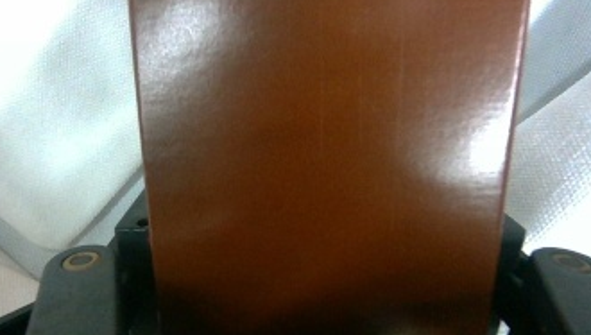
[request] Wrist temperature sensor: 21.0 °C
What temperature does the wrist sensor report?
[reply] The wrist sensor reports 21.0 °C.
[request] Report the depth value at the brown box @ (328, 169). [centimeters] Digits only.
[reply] 6.5
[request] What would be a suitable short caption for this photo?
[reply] A glossy brown object fills the view between two dark gripper fingers.
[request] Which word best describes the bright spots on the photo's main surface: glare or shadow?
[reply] Glare from reflected light
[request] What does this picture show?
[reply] A shiny, flat-faced brown object is seen up close in front of pale fabric-like material, with dark gripper parts at the lower left and right.
